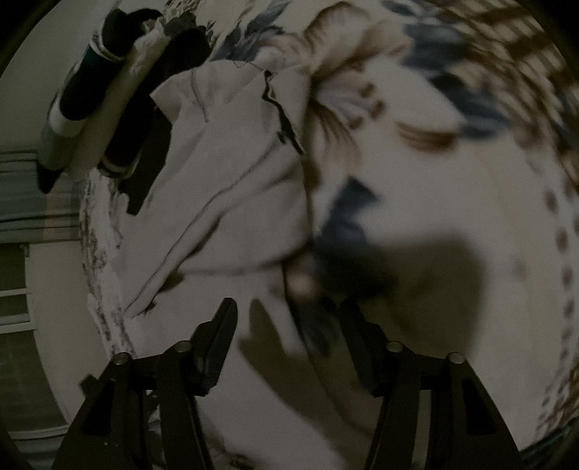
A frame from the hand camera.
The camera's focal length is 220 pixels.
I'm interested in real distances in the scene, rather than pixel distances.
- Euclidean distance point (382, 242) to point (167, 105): 9.1 inches.
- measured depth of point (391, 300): 4.1 inches.
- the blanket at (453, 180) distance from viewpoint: 3.3 inches.
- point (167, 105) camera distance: 6.7 inches.
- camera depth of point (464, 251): 3.2 inches.
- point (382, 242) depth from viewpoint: 4.2 inches.
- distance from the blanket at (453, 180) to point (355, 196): 2.2 inches.
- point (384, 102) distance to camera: 3.9 inches.
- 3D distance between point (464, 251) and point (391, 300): 1.8 inches.
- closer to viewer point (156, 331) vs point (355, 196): Point (355, 196).
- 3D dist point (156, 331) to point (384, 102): 11.6 inches.
